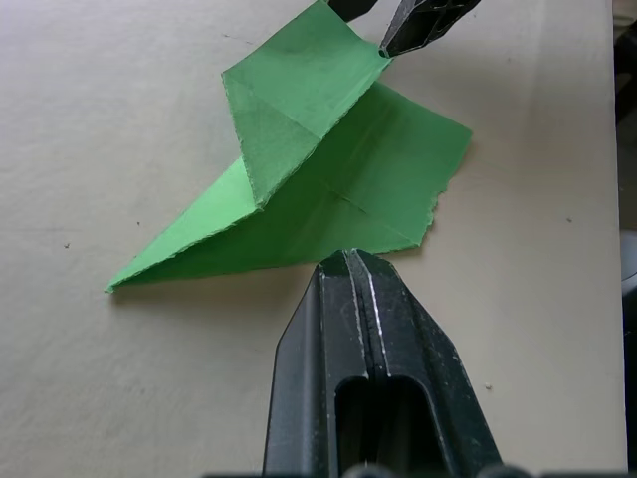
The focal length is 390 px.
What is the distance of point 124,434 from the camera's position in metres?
0.094

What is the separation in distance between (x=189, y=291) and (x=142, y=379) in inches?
1.05

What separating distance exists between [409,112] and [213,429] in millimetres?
152

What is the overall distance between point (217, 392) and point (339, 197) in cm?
8.0

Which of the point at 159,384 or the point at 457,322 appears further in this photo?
the point at 457,322

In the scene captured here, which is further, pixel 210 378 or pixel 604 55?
pixel 604 55

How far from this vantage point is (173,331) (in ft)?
0.355

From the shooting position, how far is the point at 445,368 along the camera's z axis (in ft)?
0.200

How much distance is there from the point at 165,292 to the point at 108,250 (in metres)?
0.024

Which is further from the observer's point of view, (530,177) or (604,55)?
(604,55)

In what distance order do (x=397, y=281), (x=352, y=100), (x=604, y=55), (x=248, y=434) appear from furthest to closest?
1. (x=604, y=55)
2. (x=352, y=100)
3. (x=248, y=434)
4. (x=397, y=281)

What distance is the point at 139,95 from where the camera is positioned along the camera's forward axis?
0.159 meters

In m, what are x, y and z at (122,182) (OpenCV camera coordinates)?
(-0.068, -0.019, 0.135)

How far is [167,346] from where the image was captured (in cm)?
10.6

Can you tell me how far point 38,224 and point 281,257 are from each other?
0.250 ft

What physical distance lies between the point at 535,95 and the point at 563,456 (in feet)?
0.579

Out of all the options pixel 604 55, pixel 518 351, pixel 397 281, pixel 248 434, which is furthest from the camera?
pixel 604 55

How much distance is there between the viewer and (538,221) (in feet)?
0.515

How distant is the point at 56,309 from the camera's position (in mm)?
107

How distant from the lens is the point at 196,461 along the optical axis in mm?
92

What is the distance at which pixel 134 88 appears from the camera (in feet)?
0.527

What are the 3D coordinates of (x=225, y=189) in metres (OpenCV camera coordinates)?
(-0.033, -0.017, 0.137)

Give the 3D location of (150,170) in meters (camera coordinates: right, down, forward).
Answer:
(-0.060, -0.024, 0.140)
